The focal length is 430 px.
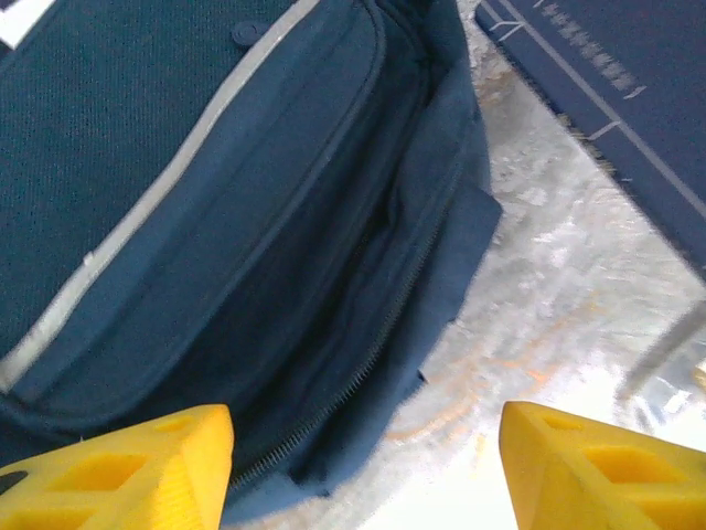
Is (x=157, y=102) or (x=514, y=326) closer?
(x=157, y=102)

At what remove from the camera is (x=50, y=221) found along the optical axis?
18.2cm

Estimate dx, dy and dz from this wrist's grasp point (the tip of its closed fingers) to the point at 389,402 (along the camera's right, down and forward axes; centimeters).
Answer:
(1.1, 1.9, 7.7)

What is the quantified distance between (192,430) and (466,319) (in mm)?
184

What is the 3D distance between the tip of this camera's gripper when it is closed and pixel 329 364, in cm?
7.3

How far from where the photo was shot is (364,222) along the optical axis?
18.5 centimetres

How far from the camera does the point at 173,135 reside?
0.187 m

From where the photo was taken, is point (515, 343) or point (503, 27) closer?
point (503, 27)

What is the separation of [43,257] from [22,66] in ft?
0.313

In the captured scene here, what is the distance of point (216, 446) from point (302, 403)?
0.078 metres

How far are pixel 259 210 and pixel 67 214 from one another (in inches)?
3.27

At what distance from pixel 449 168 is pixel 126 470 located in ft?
0.472

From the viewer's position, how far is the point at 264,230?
17.4cm

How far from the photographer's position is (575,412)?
23.0cm

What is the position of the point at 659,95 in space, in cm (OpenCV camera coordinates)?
(8.7, -4.9, 12.4)

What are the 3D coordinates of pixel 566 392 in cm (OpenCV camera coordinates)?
(11.2, 6.8, 23.2)

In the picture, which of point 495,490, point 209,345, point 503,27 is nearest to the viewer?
point 503,27

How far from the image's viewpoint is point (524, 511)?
0.082 meters

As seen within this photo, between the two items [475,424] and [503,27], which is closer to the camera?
[503,27]

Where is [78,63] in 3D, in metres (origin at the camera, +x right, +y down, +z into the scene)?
(-0.130, -0.094, 0.198)

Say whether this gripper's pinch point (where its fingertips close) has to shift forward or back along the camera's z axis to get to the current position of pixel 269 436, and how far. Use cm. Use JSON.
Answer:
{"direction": "forward", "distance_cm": 6.4}

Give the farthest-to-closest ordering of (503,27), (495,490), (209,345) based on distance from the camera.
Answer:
(495,490)
(209,345)
(503,27)

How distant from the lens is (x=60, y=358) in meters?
0.170

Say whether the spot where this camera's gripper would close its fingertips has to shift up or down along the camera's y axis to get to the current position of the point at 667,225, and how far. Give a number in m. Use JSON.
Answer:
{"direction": "up", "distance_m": 0.046}

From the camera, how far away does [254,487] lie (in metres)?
0.152

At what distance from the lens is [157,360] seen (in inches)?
6.64

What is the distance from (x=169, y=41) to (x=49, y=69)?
2.27 inches
